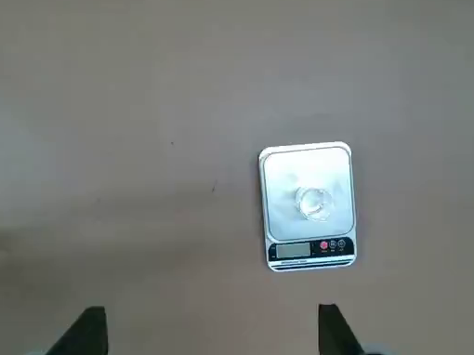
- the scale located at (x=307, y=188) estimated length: 0.20 meters.
